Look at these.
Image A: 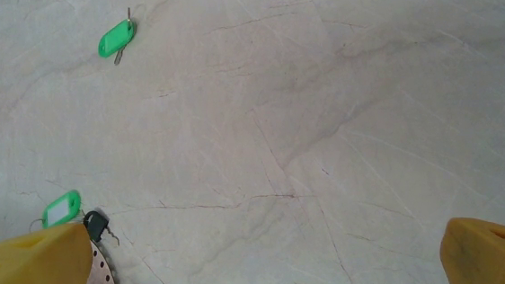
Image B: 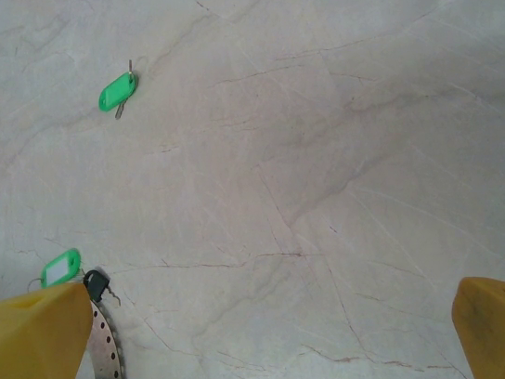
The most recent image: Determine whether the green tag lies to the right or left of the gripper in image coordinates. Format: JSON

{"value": "left"}

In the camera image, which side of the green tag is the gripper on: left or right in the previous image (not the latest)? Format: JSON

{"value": "right"}

